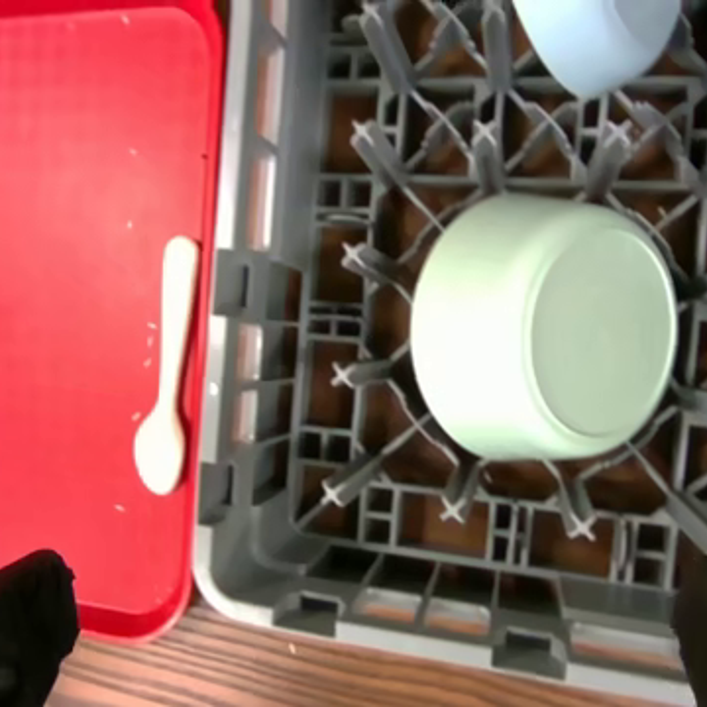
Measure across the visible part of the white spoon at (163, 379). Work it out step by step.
Physical size ≈ 15.8 cm
Edge pixels: (155, 493), (174, 239)
Size in the image = √((174 − 155)² + (493 − 239)²) = 255 px
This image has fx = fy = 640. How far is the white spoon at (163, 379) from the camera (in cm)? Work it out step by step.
Distance from the camera = focal length × physical size ÷ size in the image = 640 × 15.8 ÷ 255 = 39.7 cm
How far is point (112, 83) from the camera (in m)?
0.403
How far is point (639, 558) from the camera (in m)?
0.325
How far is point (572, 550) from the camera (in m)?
0.338
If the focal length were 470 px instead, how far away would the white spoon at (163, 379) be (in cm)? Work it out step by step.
Distance from the camera = focal length × physical size ÷ size in the image = 470 × 15.8 ÷ 255 = 29.1 cm
